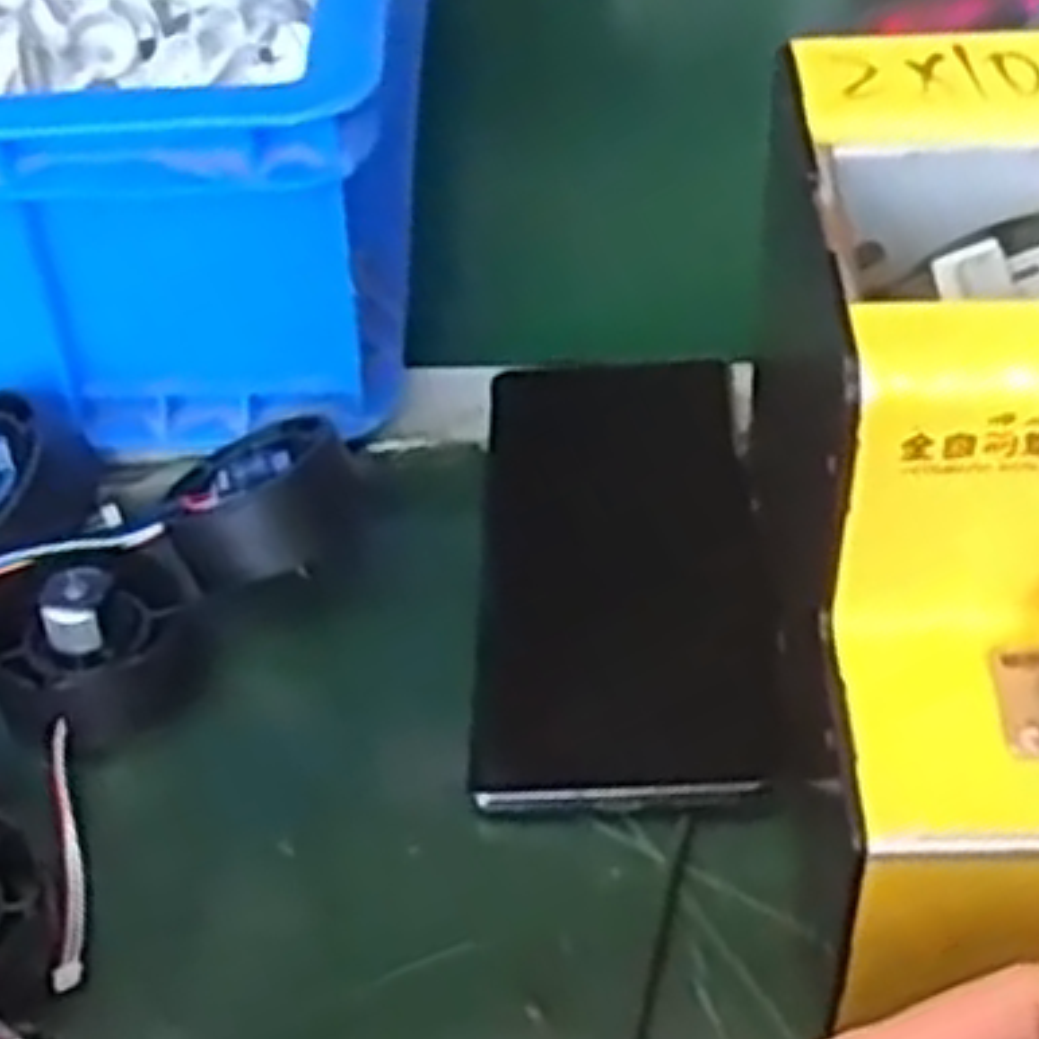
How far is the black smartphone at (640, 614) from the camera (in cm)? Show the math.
Opposite edges: (620, 365), (620, 806)
Real size parallel to the image plane ≈ 12.3 cm
Size in the image = 806 - 365 = 441 px
Focal length ≈ 1650 px
Depth = focal length * real size / size in the image = 1650 * 12.3 / 441 = 46.0 cm
